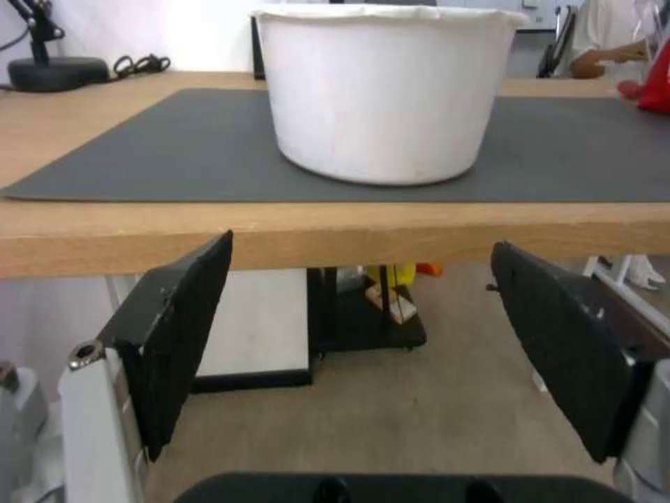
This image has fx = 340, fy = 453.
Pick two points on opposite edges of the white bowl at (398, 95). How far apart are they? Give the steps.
Real size ≈ 18.0 cm
Opposite edges: (268, 91), (494, 98)
Apparent size = sqrt((494 - 268)^2 + (98 - 91)^2) = 226 px
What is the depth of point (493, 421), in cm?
109.6
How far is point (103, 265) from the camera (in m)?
0.229
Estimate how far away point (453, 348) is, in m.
1.333
